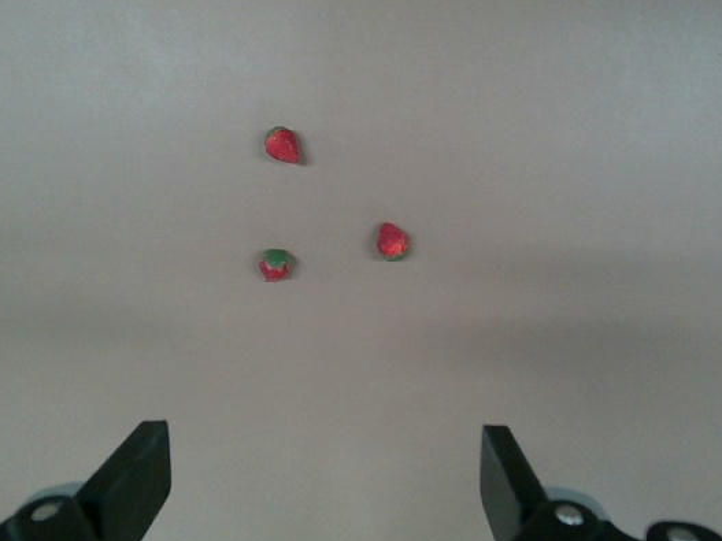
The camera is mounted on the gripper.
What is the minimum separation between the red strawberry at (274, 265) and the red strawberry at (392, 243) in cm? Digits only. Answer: 9.2
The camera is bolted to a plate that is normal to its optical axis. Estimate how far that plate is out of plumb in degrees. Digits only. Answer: 75
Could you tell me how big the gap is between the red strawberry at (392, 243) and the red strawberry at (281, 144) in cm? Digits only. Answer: 10.5
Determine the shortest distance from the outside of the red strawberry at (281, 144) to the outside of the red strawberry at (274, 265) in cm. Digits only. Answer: 9.2
